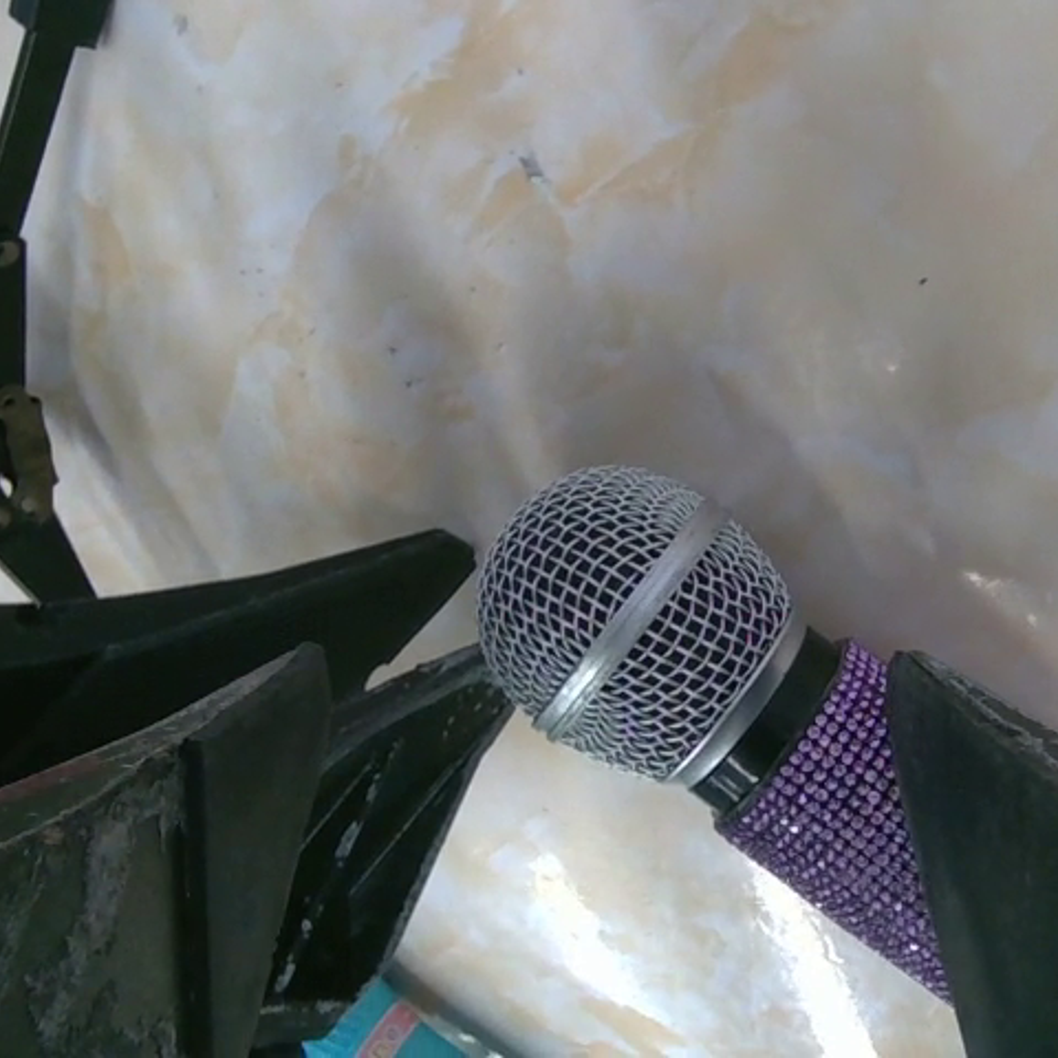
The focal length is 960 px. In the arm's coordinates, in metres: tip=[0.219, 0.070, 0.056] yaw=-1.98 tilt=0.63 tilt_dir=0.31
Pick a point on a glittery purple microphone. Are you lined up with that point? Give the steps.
Glittery purple microphone: pixel (666, 671)
Spot straight below the gripper: (605, 667)
Offset right in the picture ≈ 0.009 m
Offset up in the picture ≈ 0.001 m
Picture right, in the arm's axes = (cos(yaw), sin(yaw)) = (cos(-1.98), sin(-1.98)) = (-0.398, -0.917)
Picture up, in the arm's axes = (-sin(yaw), cos(yaw)) = (0.917, -0.398)
Move = offset right × picture right + offset up × picture up = 0.009 × (-0.398, -0.917) + 0.001 × (0.917, -0.398) = (-0.003, -0.009) m
Goal = tip + move = (0.219, 0.070) + (-0.003, -0.009) = (0.216, 0.061) m
Distance to move = √((-0.003)² + (-0.009)²) = 0.009 m
Lined up (within 0.02 m)? 0.009 < 0.02, so yes
